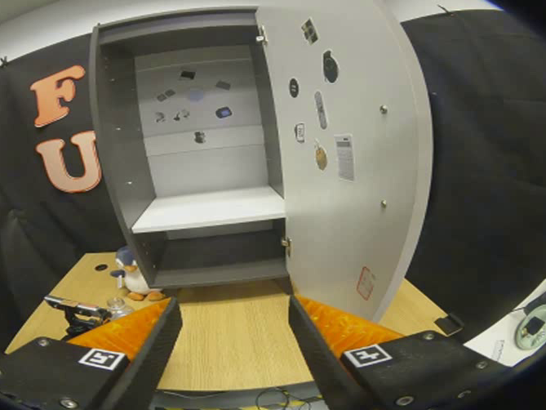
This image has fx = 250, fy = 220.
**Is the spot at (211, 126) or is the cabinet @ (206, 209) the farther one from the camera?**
the spot at (211, 126)

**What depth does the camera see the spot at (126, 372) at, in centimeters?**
around 5.5 cm

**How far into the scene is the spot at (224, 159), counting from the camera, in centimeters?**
around 81.9 cm

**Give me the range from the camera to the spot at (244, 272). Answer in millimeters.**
around 661 mm

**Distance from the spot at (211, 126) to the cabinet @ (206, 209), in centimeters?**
around 33.5 cm

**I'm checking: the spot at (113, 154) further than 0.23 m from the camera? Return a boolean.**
true

